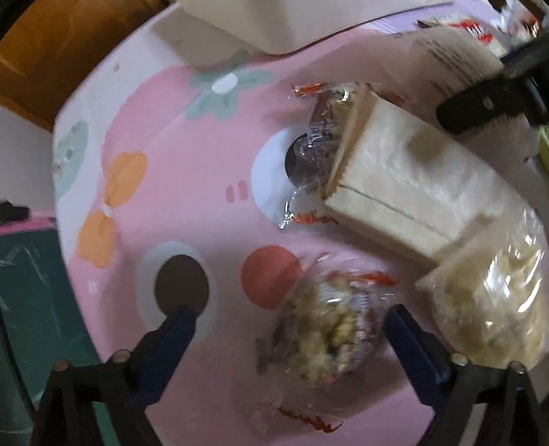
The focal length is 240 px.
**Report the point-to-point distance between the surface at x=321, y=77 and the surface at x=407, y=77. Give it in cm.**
6.4 cm

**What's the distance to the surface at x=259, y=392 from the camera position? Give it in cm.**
11.5 cm

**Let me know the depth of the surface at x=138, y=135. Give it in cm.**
17.8 cm

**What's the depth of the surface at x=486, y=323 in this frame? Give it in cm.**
7.1 cm

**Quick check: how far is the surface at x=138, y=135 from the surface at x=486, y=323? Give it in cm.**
26.9 cm

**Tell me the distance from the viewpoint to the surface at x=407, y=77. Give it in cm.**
13.5 cm

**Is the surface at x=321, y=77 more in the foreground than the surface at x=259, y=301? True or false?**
False

